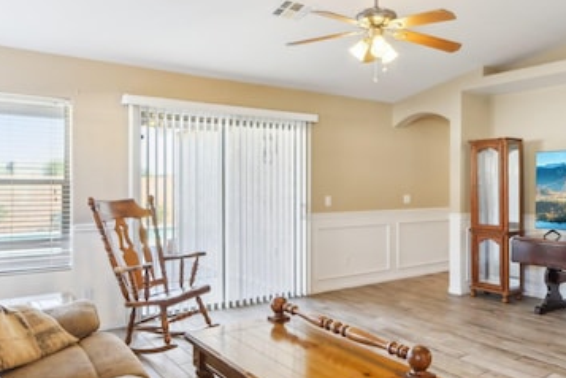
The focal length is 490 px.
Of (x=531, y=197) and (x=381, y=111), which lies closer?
(x=531, y=197)

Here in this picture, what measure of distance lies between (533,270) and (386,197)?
6.71 ft

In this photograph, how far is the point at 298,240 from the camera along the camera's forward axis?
18.6 feet

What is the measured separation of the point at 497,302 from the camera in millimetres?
5005

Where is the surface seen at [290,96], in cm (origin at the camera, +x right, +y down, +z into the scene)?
(12, -105, 557)

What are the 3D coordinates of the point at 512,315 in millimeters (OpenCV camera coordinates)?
(2275, 1253, 4520)

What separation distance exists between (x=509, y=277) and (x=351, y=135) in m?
2.52

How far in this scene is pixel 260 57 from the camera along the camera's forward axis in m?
4.71

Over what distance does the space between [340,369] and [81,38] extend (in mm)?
3366

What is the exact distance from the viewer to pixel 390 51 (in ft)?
9.93

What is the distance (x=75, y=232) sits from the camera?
15.1ft

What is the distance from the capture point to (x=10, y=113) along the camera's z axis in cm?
440

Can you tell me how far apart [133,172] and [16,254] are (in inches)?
43.4

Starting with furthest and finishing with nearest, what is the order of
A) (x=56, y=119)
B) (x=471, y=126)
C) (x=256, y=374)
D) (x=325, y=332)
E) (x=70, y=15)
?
(x=471, y=126) → (x=56, y=119) → (x=70, y=15) → (x=325, y=332) → (x=256, y=374)

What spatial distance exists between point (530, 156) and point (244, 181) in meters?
3.24

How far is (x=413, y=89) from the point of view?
5.80 metres

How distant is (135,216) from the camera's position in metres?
4.34

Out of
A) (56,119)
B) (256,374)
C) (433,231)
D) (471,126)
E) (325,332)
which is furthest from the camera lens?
(433,231)

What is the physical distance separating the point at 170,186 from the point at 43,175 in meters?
1.01

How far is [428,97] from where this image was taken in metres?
5.77

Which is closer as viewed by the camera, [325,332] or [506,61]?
[325,332]

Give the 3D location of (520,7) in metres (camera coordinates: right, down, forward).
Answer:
(2.05, -1.57, 3.88)

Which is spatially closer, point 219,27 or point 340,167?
point 219,27
